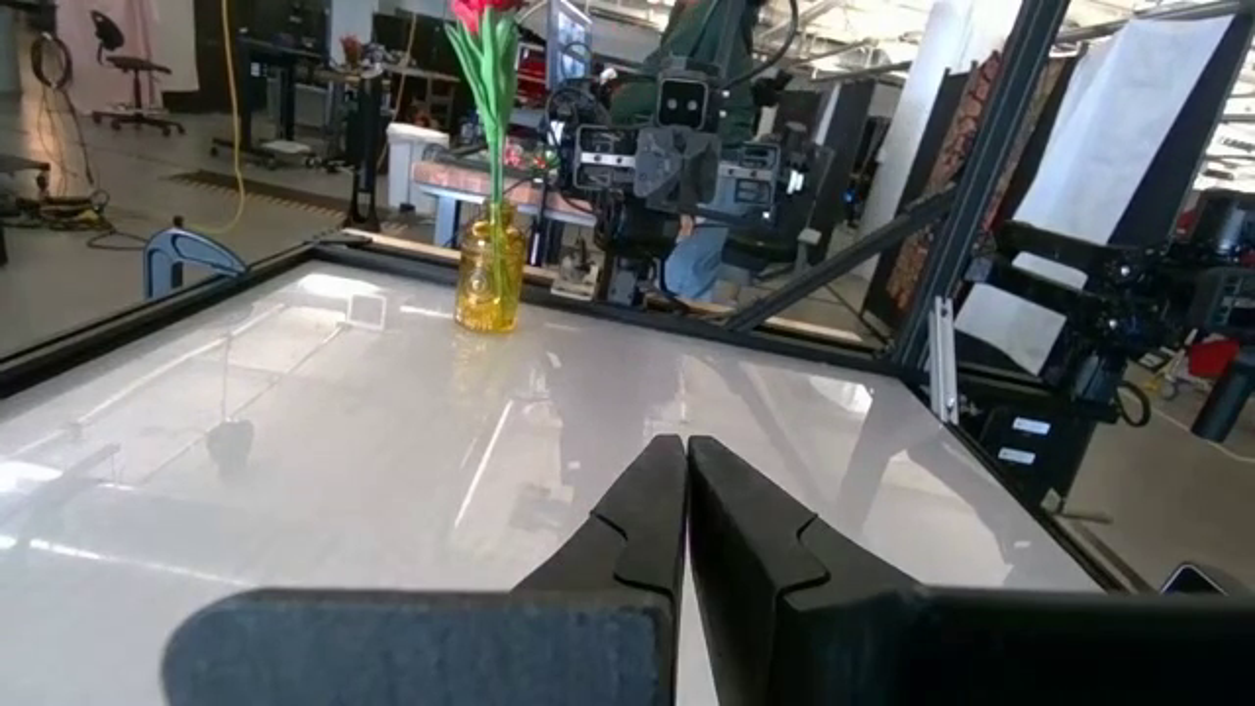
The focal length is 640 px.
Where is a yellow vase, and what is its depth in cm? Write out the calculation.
Pixel: (495, 246)
Edge pixels: (485, 329), (497, 204)
Size in pixels = sqrt((497 - 485)^2 + (329 - 204)^2) = 126 px
True size ≈ 12.2 cm
Distance = focal length * true size / size in pixels = 640 * 12.2 / 126 = 62.0 cm
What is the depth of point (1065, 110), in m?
2.540
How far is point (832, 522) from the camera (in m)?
0.443
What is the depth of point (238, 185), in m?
4.298
